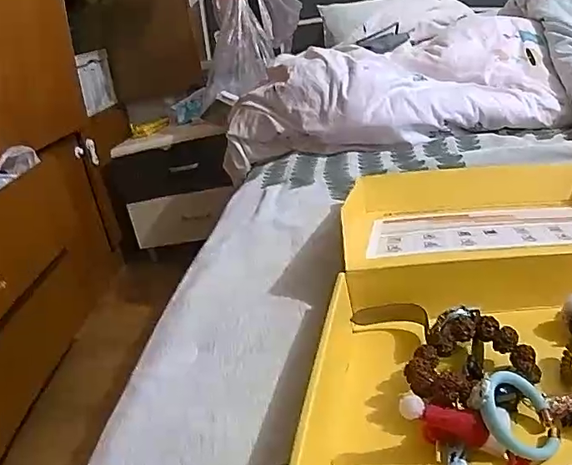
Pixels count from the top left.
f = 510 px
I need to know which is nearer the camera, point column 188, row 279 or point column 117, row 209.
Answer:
Point column 188, row 279.
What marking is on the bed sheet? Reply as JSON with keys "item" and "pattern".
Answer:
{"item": "bed sheet", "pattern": "dark green leaf-like or tree-like shapes on a pale background"}
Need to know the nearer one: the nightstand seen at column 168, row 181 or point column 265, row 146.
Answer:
Point column 265, row 146.
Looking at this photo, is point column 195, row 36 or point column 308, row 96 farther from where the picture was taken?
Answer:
Point column 195, row 36.
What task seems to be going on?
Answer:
Someone seems to be sorting or storing bracelets and other small accessories in a box on a bed.
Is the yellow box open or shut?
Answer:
The yellow box is open.
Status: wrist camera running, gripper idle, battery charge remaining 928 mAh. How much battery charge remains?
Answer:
928 mAh
